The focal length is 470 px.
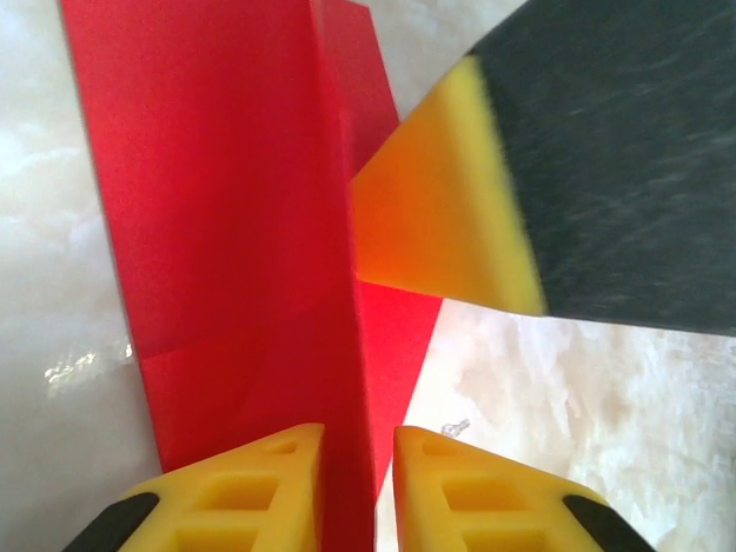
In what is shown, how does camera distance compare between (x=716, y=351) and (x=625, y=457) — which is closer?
(x=625, y=457)

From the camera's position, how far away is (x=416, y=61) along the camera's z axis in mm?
168

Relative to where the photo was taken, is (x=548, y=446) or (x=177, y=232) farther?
(x=548, y=446)

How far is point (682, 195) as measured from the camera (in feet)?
0.173

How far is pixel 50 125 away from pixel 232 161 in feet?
0.118

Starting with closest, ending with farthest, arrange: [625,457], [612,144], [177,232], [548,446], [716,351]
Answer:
[612,144], [177,232], [548,446], [625,457], [716,351]

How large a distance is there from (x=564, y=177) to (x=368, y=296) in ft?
0.249

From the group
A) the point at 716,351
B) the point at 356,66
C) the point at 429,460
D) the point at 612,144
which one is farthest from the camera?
the point at 716,351

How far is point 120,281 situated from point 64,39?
50 mm

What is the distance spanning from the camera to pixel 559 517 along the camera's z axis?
0.060 m

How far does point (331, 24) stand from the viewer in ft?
0.466

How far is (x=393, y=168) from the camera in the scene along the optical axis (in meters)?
0.080

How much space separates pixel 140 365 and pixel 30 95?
2.12 inches

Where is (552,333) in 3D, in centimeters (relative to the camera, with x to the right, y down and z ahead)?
(7.6, 2.4, 19.2)

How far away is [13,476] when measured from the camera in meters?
0.071

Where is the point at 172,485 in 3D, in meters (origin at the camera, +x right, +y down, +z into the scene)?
(-0.028, 0.030, 0.066)

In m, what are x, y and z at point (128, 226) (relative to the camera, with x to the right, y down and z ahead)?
(-0.047, -0.010, 0.089)

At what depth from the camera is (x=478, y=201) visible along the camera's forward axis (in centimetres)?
6.4

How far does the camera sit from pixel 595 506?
6.3 cm

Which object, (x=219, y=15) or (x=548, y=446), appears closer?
(x=219, y=15)

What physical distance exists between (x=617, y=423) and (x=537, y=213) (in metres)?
0.197

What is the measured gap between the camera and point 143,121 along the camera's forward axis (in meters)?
0.095
